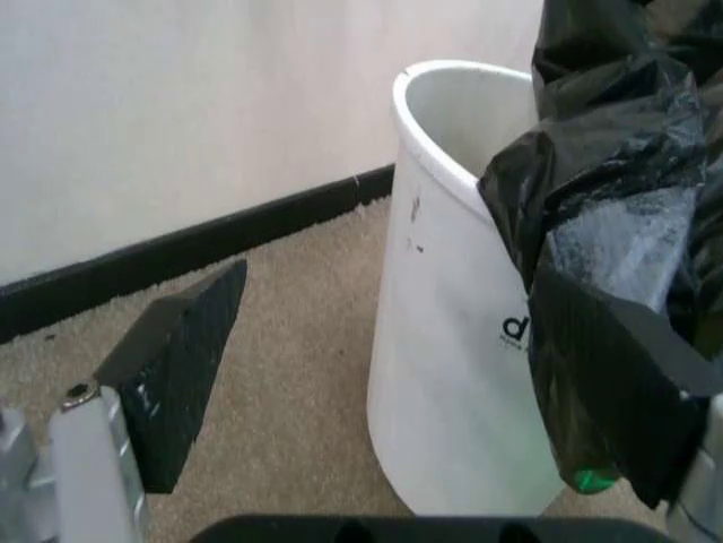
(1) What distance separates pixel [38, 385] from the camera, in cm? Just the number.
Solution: 37.5
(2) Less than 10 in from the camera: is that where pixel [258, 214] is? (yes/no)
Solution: No.
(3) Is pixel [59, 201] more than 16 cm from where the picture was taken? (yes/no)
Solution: Yes.
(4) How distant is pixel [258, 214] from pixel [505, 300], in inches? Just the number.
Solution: 16.7
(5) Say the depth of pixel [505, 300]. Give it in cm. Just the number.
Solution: 21.2
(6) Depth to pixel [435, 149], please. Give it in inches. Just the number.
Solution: 8.4
